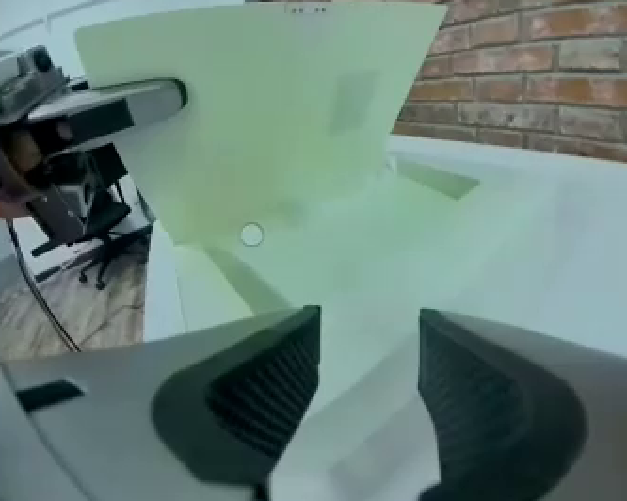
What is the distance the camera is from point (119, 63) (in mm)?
146

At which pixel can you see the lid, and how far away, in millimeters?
(272,113), 226 millimeters

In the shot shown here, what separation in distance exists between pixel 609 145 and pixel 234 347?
23.34 inches

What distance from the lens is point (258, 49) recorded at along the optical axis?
0.569ft

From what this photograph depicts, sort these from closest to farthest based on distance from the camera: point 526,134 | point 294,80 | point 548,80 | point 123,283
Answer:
point 294,80, point 548,80, point 526,134, point 123,283

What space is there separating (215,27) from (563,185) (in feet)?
1.39

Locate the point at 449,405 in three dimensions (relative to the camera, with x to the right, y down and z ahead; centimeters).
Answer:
(4.4, 5.6, 9.0)

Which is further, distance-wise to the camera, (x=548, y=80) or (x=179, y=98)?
(x=548, y=80)

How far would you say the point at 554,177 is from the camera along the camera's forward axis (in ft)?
0.98

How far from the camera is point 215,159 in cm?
24.1

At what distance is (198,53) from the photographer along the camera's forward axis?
6.34 inches

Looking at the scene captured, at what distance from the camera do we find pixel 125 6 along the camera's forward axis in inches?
71.11

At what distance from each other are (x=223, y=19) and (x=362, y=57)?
0.421 ft

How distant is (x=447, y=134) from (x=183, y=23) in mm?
679

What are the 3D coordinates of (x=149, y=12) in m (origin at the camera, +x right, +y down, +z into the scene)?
(-1.638, -2.030, 1.902)

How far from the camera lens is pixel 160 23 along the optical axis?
0.14m

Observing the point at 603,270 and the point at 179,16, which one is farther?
the point at 603,270

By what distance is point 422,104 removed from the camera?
659mm
